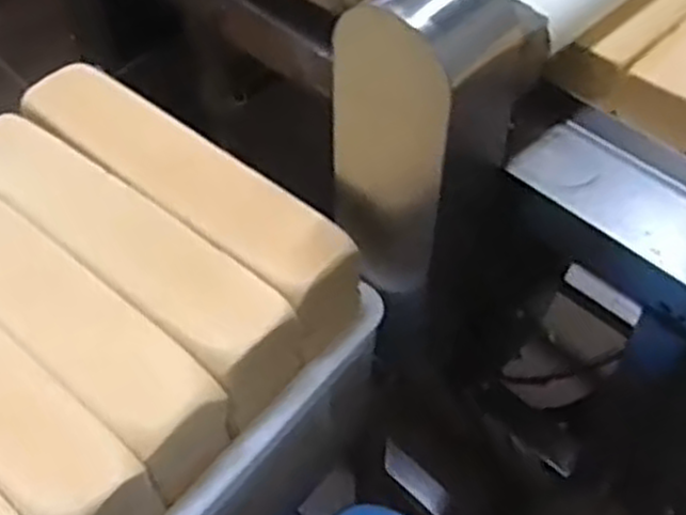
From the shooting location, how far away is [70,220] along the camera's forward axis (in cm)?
63.2

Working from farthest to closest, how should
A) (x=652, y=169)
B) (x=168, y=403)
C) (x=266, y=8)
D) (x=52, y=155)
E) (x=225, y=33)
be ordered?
(x=225, y=33)
(x=266, y=8)
(x=52, y=155)
(x=652, y=169)
(x=168, y=403)

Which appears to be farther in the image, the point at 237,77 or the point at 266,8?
the point at 237,77

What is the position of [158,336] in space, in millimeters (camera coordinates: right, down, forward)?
(-130, 55, 577)

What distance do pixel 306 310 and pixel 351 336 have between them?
0.223ft

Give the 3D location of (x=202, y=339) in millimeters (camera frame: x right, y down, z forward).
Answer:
(-98, 57, 573)

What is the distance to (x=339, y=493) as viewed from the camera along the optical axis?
3.622ft

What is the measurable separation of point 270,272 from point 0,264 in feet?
0.668

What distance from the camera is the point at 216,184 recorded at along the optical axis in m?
0.659

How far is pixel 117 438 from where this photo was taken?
53.6cm

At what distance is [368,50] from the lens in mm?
533

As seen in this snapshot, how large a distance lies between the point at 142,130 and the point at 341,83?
0.687ft

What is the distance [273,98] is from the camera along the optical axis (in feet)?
2.948

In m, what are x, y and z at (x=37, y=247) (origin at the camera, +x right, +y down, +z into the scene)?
(-0.232, -0.008, 0.618)

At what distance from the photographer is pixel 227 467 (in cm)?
61.4

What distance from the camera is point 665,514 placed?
78.9 cm

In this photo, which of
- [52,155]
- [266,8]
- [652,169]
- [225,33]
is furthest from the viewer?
[225,33]

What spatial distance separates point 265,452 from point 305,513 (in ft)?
1.739

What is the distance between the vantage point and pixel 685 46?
0.611 m

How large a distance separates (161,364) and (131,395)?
29 millimetres

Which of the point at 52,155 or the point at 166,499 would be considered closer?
the point at 166,499

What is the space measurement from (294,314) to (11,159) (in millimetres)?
279

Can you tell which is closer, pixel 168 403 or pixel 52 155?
pixel 168 403
